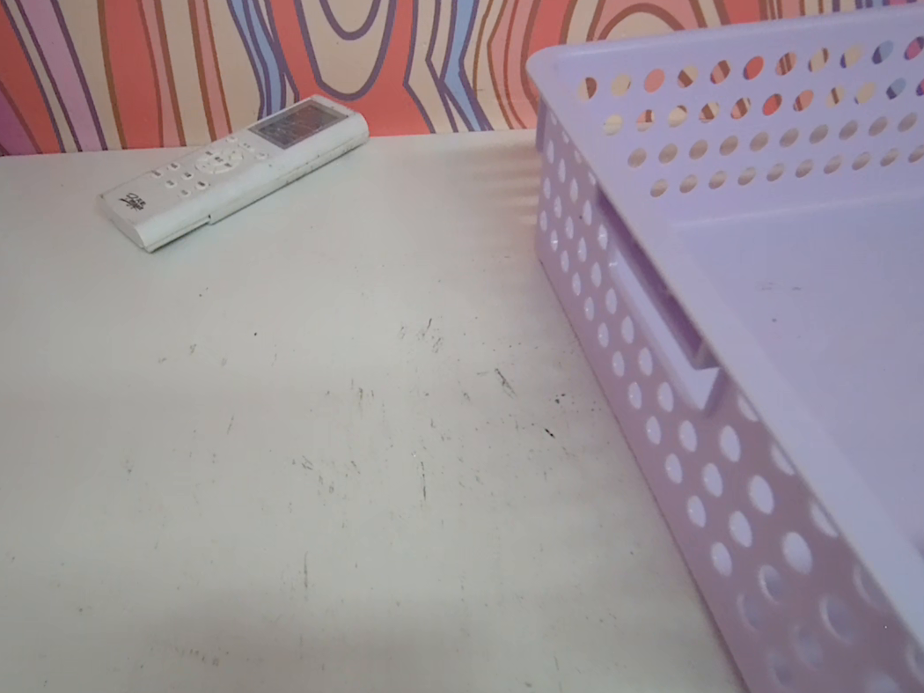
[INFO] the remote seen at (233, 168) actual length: 16 cm.
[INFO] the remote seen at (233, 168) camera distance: 33 cm.
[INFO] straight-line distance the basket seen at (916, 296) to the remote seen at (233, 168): 34 cm.
